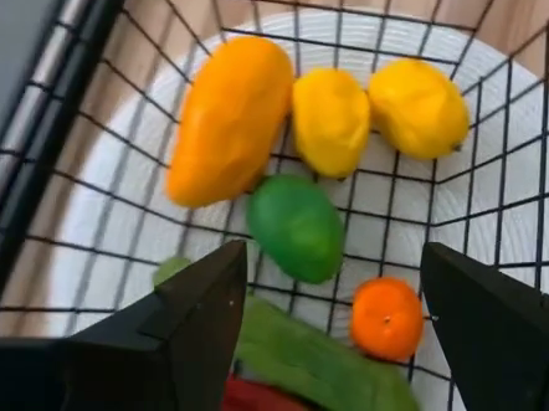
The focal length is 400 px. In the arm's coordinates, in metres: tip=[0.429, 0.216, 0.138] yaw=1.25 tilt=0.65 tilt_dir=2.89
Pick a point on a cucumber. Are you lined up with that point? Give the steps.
Cucumber: at (303, 361)
Going straight down, the gripper lands at: (336, 292)
Offset right in the picture: about -0.018 m
Offset up in the picture: about -0.038 m
Picture right, in the arm's axes = (cos(yaw), sin(yaw)) = (cos(1.25), sin(1.25)) = (0.315, 0.949)
Picture up, in the arm's axes = (-sin(yaw), cos(yaw)) = (-0.949, 0.315)
Move = offset right * picture right + offset up * picture up = -0.018 * (0.315, 0.949) + (-0.038) * (-0.949, 0.315) = (0.030, -0.029) m
Target = tip + move = (0.429, 0.216) + (0.030, -0.029) = (0.459, 0.187) m
Distance to move = sqrt(0.030^2 + (-0.029)^2) = 0.042 m
Lined up (within 0.02 m)? 0.042 >= 0.02, so no
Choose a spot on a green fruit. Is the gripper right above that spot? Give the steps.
Green fruit: at (297, 226)
Going straight down, the gripper lands at: (336, 292)
Offset right in the picture: about -0.021 m
Offset up in the picture: about 0.032 m
Picture right, in the arm's axes = (cos(yaw), sin(yaw)) = (cos(1.25), sin(1.25)) = (0.315, 0.949)
Picture up, in the arm's axes = (-sin(yaw), cos(yaw)) = (-0.949, 0.315)
Move = offset right * picture right + offset up * picture up = -0.021 * (0.315, 0.949) + 0.032 * (-0.949, 0.315) = (-0.037, -0.010) m
Target = tip + move = (0.429, 0.216) + (-0.037, -0.010) = (0.392, 0.206) m
Distance to move = sqrt((-0.037)^2 + (-0.010)^2) = 0.038 m
Lined up (within 0.02 m)? 0.038 >= 0.02, so no
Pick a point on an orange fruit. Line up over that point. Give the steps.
Orange fruit: at (230, 118)
Going straight down, the gripper lands at: (336, 292)
Offset right in the picture: about -0.058 m
Offset up in the picture: about 0.091 m
Picture right, in the arm's axes = (cos(yaw), sin(yaw)) = (cos(1.25), sin(1.25)) = (0.315, 0.949)
Picture up, in the arm's axes = (-sin(yaw), cos(yaw)) = (-0.949, 0.315)
Move = offset right * picture right + offset up * picture up = -0.058 * (0.315, 0.949) + 0.091 * (-0.949, 0.315) = (-0.105, -0.026) m
Target = tip + move = (0.429, 0.216) + (-0.105, -0.026) = (0.324, 0.190) m
Distance to move = sqrt((-0.105)^2 + (-0.026)^2) = 0.108 m
Lined up already (within 0.02 m)? 0.108 >= 0.02, so no
